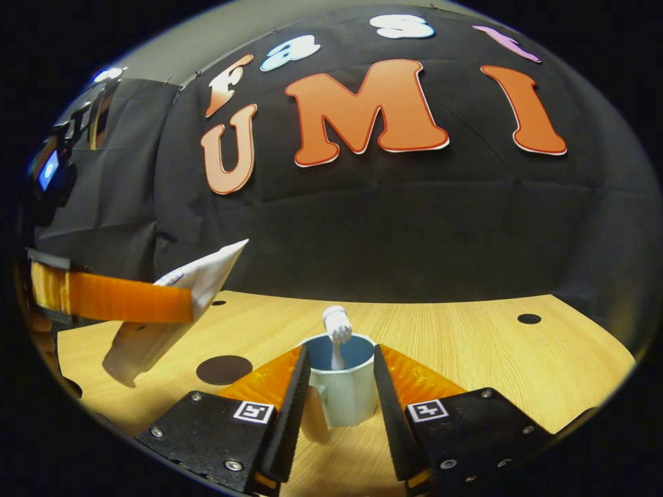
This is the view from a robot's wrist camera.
I need to know: is the point at 274,143 nearer the camera than the point at 269,252 is? (Y/N) Y
From where this photo was taken, how far away is the point at 432,303, in inches? That's 18 inches.
Say whether the point at 403,341 is located less than 24 inches from the camera that shot this. (Y/N) Y
